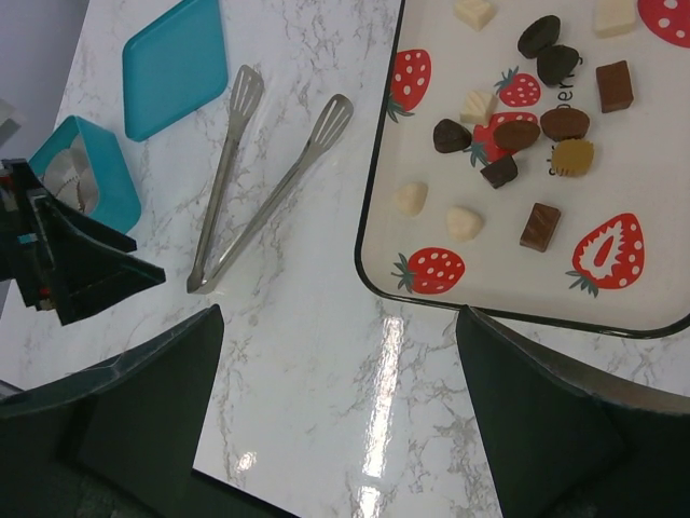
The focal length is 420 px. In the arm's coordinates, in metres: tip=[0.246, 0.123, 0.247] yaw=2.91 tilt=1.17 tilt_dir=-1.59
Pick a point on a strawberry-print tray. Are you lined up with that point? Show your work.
Strawberry-print tray: pixel (609, 274)
Spot straight below the gripper: (465, 347)
Error right in the image ≈ 0.112 m
Error up in the image ≈ 0.050 m
Image right, in the arm's axes = (cos(yaw), sin(yaw)) = (cos(2.91), sin(2.91)) = (-0.973, 0.230)
Image up, in the arm's axes = (-sin(yaw), cos(yaw)) = (-0.230, -0.973)
Move = error right · image right + error up · image up = 0.112 · (-0.973, 0.230) + 0.050 · (-0.230, -0.973) = (-0.120, -0.023) m
Target = tip + move = (0.246, 0.123) + (-0.120, -0.023) = (0.126, 0.100) m
Distance to move = √((-0.120)² + (-0.023)²) = 0.122 m
Lined up (within 0.02 m)? 0.122 ≥ 0.02, so no
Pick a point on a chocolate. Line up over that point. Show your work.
Chocolate: pixel (542, 221)
Spot straight below the gripper: (465, 347)
Error right in the image ≈ 0.070 m
Error up in the image ≈ 0.094 m
Image right, in the arm's axes = (cos(yaw), sin(yaw)) = (cos(2.91), sin(2.91)) = (-0.973, 0.230)
Image up, in the arm's axes = (-sin(yaw), cos(yaw)) = (-0.230, -0.973)
Move = error right · image right + error up · image up = 0.070 · (-0.973, 0.230) + 0.094 · (-0.230, -0.973) = (-0.090, -0.075) m
Target = tip + move = (0.246, 0.123) + (-0.090, -0.075) = (0.156, 0.048) m
Distance to move = √((-0.090)² + (-0.075)²) = 0.117 m
Lined up before the move (within 0.02 m)? 0.117 ≥ 0.02, so no
